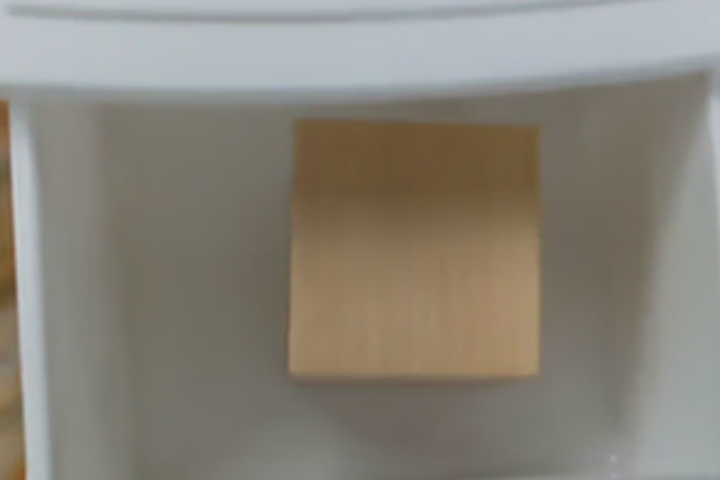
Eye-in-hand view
Operator: Check whether the wooden block measures more than 0.04 meters from side to side. Answer yes or no.
Robot: yes
Operator: How far does the wooden block lie from the point of view of this shot? Round it.
Robot: 0.27 meters
